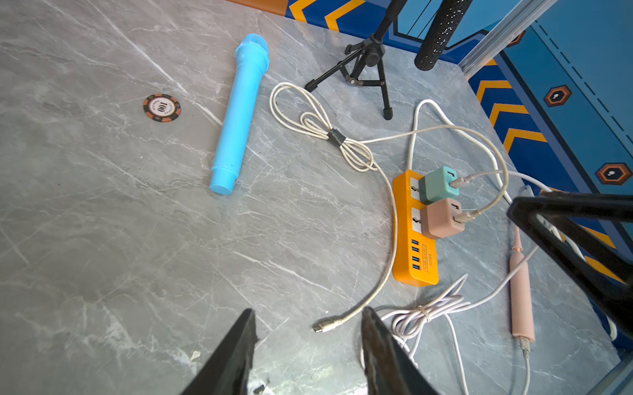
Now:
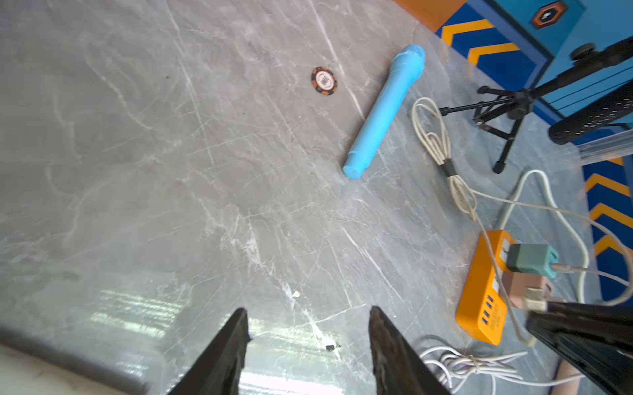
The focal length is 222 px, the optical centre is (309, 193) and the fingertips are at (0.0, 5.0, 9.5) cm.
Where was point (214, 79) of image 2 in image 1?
[2, 162]
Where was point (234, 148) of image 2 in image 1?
[56, 229]
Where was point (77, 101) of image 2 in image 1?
out of view
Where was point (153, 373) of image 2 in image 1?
out of view
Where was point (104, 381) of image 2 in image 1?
out of view
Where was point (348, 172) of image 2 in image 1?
[219, 191]
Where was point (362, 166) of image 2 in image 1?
[229, 178]
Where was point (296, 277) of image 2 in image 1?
[190, 335]
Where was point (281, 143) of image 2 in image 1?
[124, 196]
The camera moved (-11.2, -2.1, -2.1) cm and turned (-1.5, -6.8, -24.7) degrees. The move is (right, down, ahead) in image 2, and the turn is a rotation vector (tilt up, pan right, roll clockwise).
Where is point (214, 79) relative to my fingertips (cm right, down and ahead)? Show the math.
Match in image 1: (2, 162)
Lens distortion: small
With the camera's turn undone = (2, 162) rotated by (1.5, 6.8, 24.7) degrees = (100, 55)
Disparity in x = 100 - 214 = -114 px
Pixels from centre = 100 - 309 = -209 px
Depth = (focal length * move right - pixels from centre * move ahead) / disparity = (222 * (-11.2) - (-209) * (-2.1)) / (-114) = (-2486.4 - 438.9) / (-114) = -2925.3 / (-114) = 25.7 cm
Right of the camera: about -11.1 cm
Down from the camera: about -12.4 cm
From the fingertips = (right, down, depth) - fingertips = (-11.1, -12.4, 25.7) - (0.0, 5.0, 9.5) = (-11.1, -17.4, 16.2) cm
Between the fingers? no
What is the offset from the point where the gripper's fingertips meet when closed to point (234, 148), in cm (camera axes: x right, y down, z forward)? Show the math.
Match in image 1: (56, 229)
Lens distortion: small
With the camera's turn undone = (56, 229) rotated by (1.5, 6.8, 24.7) degrees = (117, 128)
Disparity in x = 117 - 234 = -117 px
Pixels from centre = 117 - 309 = -192 px
Depth = (focal length * move right - pixels from centre * move ahead) / disparity = (222 * (-11.2) - (-192) * (-2.1)) / (-117) = (-2486.4 - 403.2) / (-117) = -2889.6 / (-117) = 24.7 cm
Right of the camera: about -8.3 cm
Down from the camera: about -4.7 cm
From the fingertips = (right, down, depth) - fingertips = (-8.3, -4.7, 24.7) - (0.0, 5.0, 9.5) = (-8.3, -9.7, 15.2) cm
Between the fingers? no
